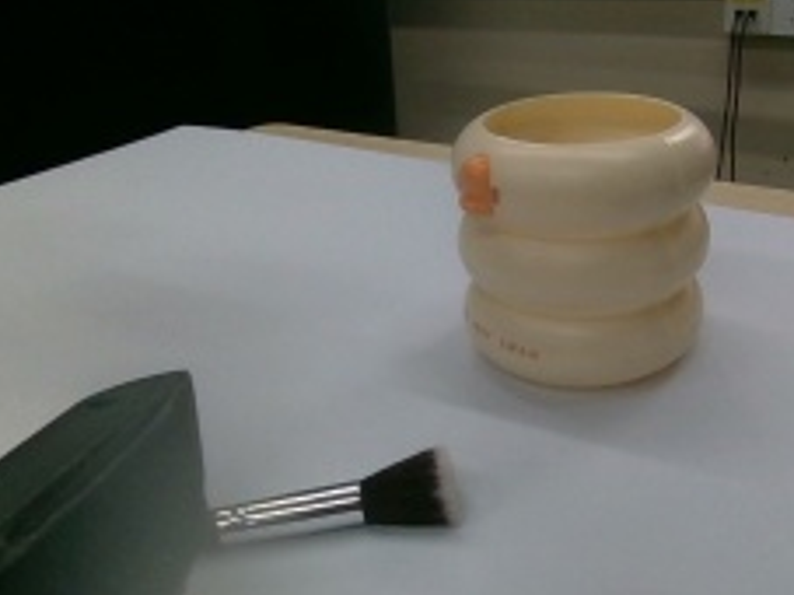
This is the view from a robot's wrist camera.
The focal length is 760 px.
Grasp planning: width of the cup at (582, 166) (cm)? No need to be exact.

I'd say 10 cm.

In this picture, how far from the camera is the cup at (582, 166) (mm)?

It's about 256 mm away.

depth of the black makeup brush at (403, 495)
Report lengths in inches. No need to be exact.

It's 9 in away.

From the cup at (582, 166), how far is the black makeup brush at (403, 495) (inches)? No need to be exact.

The distance is about 5 in.

